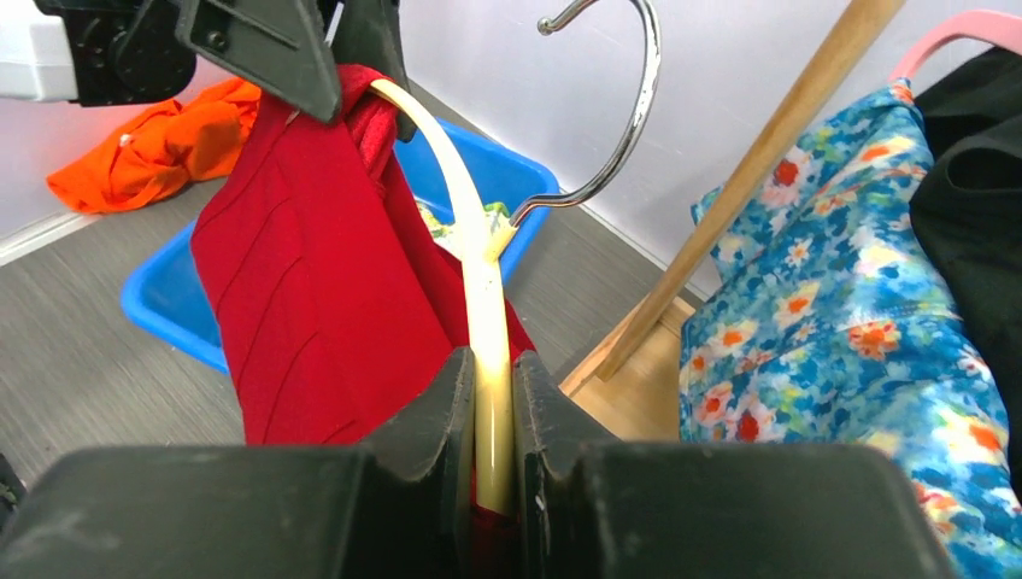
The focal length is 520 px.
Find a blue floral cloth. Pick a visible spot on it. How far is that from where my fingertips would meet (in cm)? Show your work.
Where the fingertips would meet: pixel (493, 359), depth: about 14.9 cm
Blue floral cloth: pixel (832, 358), depth: about 30.2 cm
Ahead = object depth - fingertip depth = 30.2 - 14.9 = 15.3 cm
Right of the fingertips: about 19.4 cm
Down from the fingertips: about 1.9 cm
Total distance = sqrt(ahead^2 + right^2 + down^2) = sqrt(15.3^2 + 19.4^2 + 1.9^2) = 24.8 cm
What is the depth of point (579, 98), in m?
0.702
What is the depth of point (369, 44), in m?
0.259
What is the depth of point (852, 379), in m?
0.290
